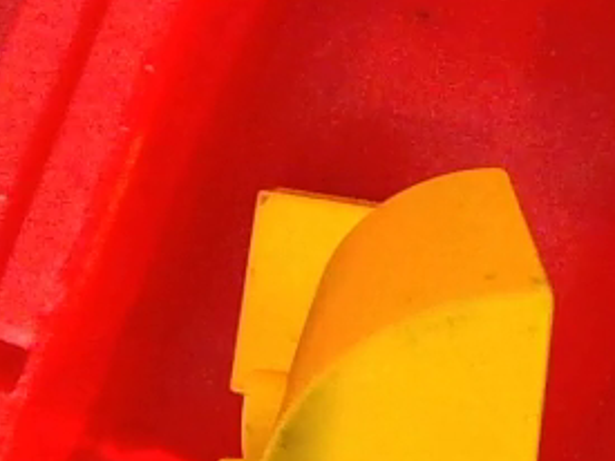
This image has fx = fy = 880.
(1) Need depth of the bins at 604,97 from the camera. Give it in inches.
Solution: 7.5
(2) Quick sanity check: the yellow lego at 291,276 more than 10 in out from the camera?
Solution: No
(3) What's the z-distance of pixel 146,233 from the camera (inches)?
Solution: 6.0
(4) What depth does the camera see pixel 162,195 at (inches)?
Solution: 6.0
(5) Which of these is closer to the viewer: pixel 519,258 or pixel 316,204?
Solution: pixel 519,258
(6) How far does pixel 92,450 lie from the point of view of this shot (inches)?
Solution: 6.9
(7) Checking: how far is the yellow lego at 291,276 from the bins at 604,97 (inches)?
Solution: 3.2
